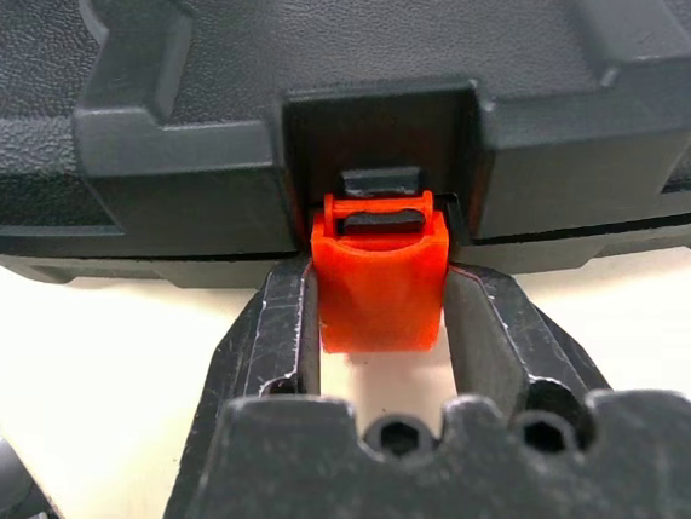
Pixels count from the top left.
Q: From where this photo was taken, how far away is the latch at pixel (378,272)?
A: Roughly 9.4 cm
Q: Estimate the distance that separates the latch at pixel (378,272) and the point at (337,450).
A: Roughly 4.6 cm
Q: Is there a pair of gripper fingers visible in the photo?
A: Yes, there is.
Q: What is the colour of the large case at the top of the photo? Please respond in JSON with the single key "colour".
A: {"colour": "black"}
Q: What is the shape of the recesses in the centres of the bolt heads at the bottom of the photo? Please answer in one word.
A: Hexagonal
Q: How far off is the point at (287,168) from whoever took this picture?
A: Roughly 8.4 cm
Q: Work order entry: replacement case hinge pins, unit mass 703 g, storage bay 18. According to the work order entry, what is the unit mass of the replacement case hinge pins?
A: 703 g
